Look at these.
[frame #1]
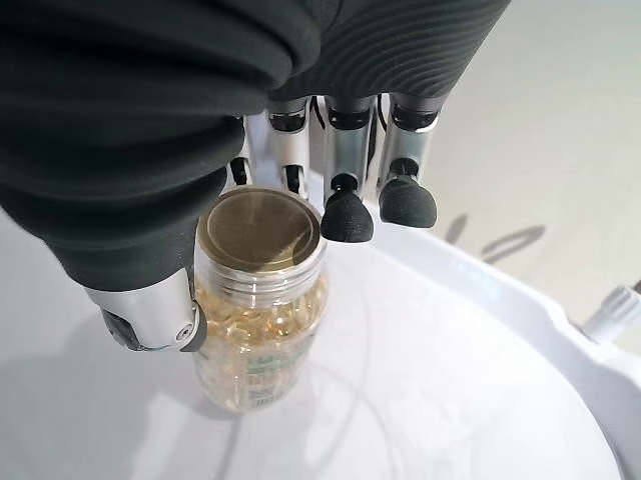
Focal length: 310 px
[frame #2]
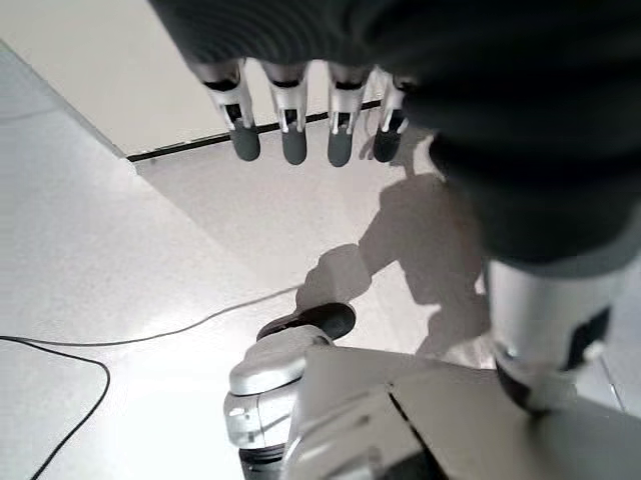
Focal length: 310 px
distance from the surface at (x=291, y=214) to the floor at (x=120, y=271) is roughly 39.2 centimeters
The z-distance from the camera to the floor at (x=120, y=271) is 68.0 centimeters.
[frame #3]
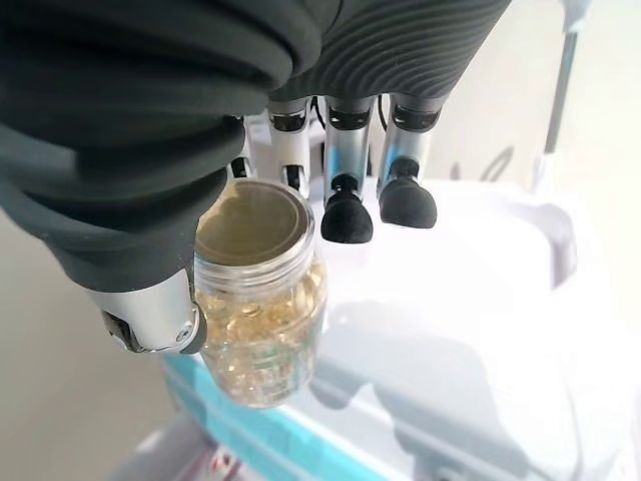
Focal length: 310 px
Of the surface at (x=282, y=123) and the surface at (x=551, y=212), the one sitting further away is the surface at (x=551, y=212).
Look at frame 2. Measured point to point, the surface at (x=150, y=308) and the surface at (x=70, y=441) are 31.7 centimeters apart.
